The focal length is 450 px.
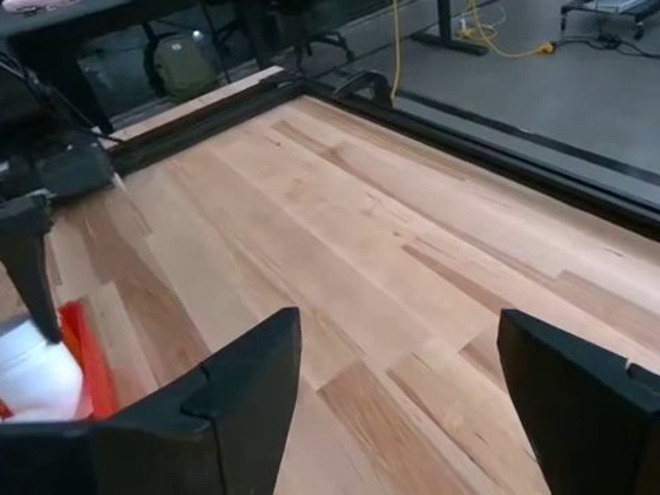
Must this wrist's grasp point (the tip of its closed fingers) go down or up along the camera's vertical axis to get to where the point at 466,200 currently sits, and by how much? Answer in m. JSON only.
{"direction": "up", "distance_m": 0.065}

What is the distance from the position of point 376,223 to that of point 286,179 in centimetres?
15.1

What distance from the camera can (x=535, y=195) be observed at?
403 millimetres

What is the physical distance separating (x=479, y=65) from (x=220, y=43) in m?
1.932

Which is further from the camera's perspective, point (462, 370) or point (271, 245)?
point (271, 245)

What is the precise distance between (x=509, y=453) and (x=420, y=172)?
307 mm

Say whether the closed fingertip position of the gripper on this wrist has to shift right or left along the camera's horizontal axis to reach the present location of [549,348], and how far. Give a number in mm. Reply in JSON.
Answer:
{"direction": "right", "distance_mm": 21}

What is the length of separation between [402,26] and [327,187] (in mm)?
3592

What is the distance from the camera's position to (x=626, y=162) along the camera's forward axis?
1835 millimetres

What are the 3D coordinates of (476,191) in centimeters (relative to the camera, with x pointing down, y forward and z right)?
(-5.5, 43.0, 14.5)

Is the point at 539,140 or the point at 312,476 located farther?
the point at 539,140

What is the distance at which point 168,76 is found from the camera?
11.115 feet

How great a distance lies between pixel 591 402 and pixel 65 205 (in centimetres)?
67.3

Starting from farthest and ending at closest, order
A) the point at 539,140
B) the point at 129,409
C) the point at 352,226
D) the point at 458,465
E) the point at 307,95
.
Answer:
1. the point at 539,140
2. the point at 307,95
3. the point at 352,226
4. the point at 458,465
5. the point at 129,409

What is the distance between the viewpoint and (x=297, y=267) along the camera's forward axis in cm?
40.8

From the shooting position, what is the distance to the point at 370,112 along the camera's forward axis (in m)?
0.598

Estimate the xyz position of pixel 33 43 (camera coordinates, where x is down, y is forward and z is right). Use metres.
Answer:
(-0.417, 0.951, -0.603)

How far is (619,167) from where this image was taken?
181.2 centimetres

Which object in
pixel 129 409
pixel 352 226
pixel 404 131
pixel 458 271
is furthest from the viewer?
pixel 404 131

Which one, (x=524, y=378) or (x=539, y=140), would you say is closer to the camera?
(x=524, y=378)

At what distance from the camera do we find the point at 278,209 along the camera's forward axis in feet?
1.600

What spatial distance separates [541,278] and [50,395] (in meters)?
0.337

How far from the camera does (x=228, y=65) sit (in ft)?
11.464

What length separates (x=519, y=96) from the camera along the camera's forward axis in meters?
2.491

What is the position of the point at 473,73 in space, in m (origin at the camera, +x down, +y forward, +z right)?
(-1.151, 2.869, 0.953)

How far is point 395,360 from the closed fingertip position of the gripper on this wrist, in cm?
21.1

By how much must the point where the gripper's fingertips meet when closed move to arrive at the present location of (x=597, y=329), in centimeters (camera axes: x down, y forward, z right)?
(3.7, 17.9, 16.2)
